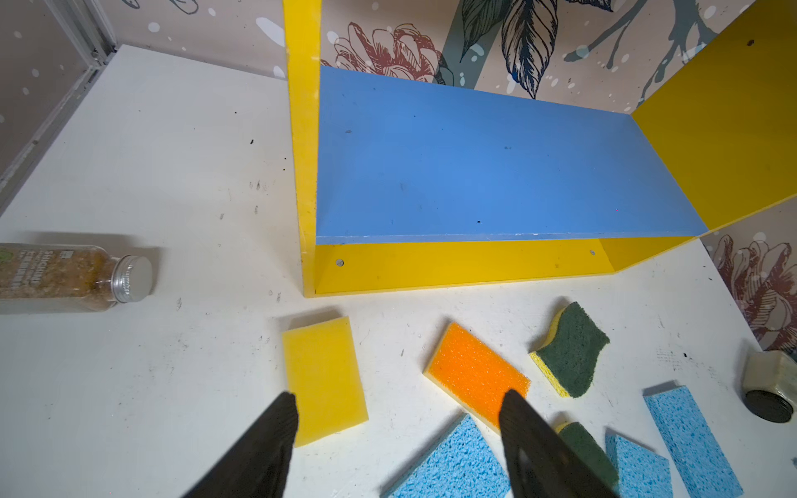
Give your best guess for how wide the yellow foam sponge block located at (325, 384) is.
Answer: 69 mm
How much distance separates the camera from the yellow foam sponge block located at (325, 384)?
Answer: 280 mm
